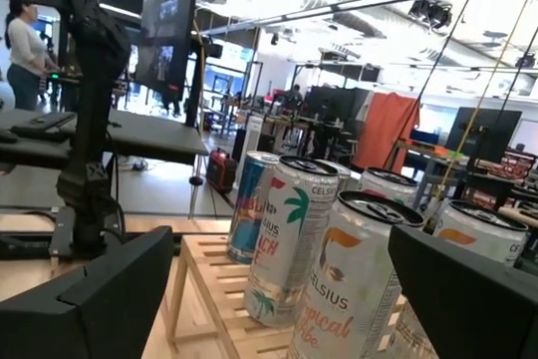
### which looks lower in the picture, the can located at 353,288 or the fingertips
The can located at 353,288 is lower in the picture.

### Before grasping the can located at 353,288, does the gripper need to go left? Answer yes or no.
No.

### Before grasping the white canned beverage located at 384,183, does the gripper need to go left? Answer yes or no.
No.

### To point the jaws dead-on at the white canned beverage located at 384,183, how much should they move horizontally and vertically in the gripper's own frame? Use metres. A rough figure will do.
The gripper should go 0.12 metres right and 0.06 metres down.

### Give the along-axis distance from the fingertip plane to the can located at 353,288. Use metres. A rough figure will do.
About 0.06 metres along the axis.

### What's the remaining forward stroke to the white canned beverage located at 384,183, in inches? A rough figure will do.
Still 8 inches.

